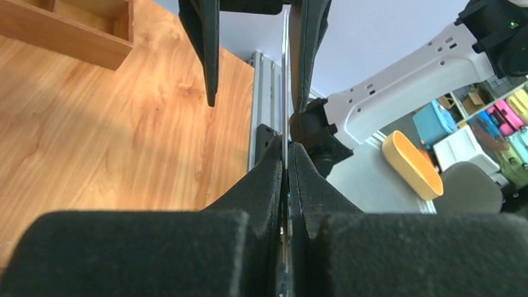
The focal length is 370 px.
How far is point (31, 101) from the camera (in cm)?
37.5
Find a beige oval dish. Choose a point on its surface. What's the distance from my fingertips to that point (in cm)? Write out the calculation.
Where the fingertips would meet: at (288, 146), depth ≈ 14.9 cm
Beige oval dish: at (405, 158), depth ≈ 88.9 cm
Ahead = object depth − fingertip depth = 88.9 − 14.9 = 74.0 cm
Right of the fingertips ≈ 27.8 cm
Down from the fingertips ≈ 12.2 cm
Straight-line distance = √(ahead² + right² + down²) = √(74.0² + 27.8² + 12.2²) = 80.0 cm
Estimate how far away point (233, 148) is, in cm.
54.6
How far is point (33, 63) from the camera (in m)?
0.40
